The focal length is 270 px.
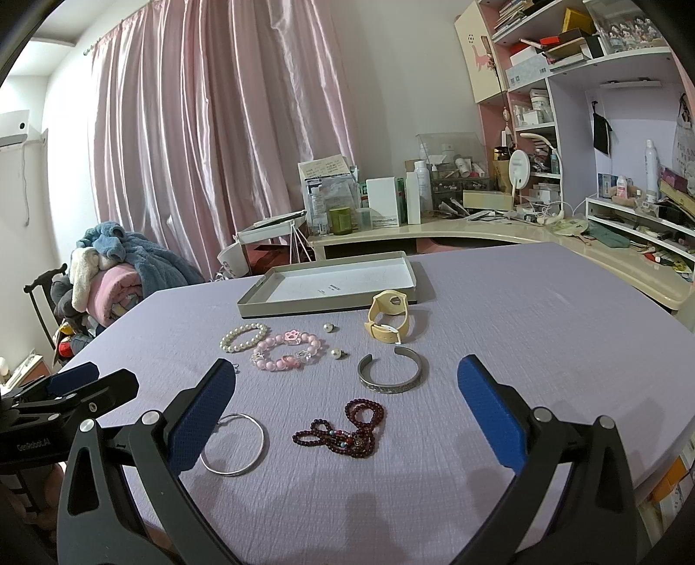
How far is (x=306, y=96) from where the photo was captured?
3.410 ft

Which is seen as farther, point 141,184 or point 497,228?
point 141,184

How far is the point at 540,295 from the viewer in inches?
13.51

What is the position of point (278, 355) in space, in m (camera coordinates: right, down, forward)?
(-0.087, 0.092, 0.325)

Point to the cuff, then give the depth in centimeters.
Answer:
(390, 374), 26.4 centimeters

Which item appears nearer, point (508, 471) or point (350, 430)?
point (508, 471)

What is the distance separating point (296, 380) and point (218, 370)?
0.660 feet

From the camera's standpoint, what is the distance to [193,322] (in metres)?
0.45

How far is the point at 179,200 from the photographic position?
1.14 m

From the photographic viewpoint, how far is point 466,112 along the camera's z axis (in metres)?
1.07

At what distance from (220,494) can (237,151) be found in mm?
1332

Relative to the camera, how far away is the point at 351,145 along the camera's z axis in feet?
3.53

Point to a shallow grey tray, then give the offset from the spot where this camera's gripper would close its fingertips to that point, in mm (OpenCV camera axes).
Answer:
(256,304), offset (-147, -1, 289)

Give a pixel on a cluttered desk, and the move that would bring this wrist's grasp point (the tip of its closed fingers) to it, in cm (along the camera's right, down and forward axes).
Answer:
(478, 230), offset (42.8, -20.6, 66.4)

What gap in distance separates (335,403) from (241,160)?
1.25 meters

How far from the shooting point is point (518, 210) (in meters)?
0.89

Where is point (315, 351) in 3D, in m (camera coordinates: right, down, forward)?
(-0.038, 0.082, 0.311)

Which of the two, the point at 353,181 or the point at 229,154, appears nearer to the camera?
the point at 353,181

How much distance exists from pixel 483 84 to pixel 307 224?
3.595 ft

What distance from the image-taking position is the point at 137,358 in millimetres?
344
